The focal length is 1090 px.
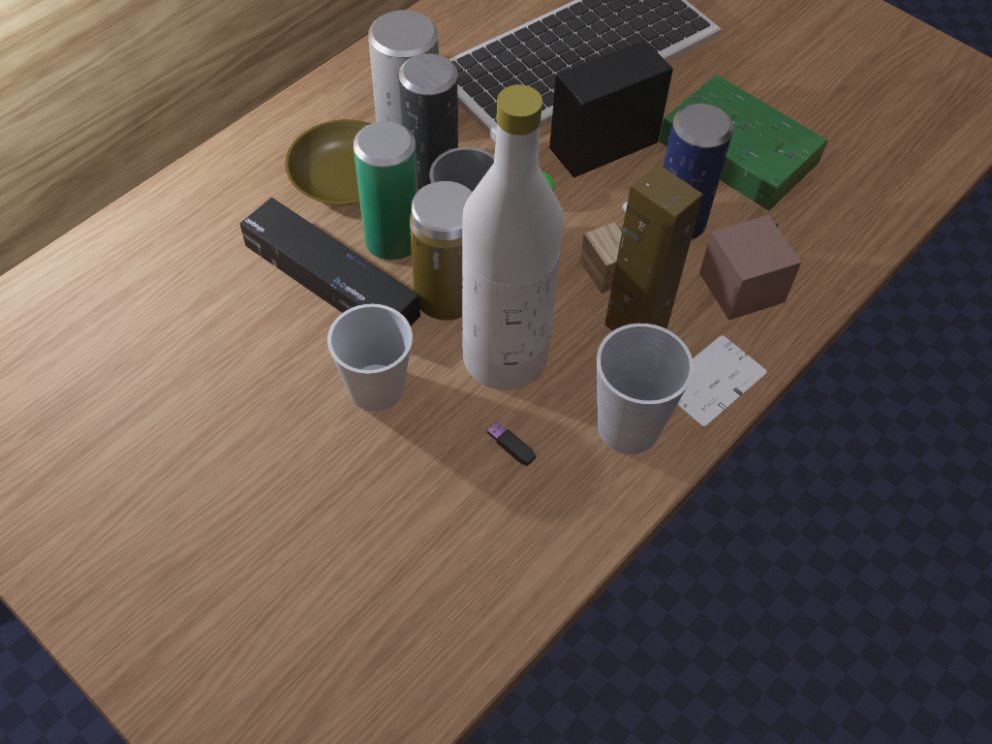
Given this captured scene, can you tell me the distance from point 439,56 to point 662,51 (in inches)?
11.99

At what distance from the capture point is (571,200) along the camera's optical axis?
1.08 m

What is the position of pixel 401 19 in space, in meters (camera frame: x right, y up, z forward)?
(-0.090, 0.334, 1.035)

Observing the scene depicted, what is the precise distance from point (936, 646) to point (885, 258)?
92.3 centimetres

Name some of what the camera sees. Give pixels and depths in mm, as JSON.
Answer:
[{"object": "USB stick", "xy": [511, 444], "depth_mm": 917}]

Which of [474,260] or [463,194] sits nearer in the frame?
[474,260]

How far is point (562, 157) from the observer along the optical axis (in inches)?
43.21

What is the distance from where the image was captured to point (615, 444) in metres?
0.91

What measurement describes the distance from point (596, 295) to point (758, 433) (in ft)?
3.28

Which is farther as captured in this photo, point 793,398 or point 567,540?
point 793,398

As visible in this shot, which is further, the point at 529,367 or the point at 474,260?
the point at 529,367

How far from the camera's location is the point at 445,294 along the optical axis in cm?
95.6

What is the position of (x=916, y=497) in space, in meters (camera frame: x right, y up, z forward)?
(0.719, -0.214, 1.866)

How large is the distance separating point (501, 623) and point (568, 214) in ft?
1.38

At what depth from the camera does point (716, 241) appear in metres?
0.98

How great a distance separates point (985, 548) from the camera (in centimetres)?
181.7

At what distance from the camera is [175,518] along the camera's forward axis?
88.1cm

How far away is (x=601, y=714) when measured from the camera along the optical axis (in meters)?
1.65
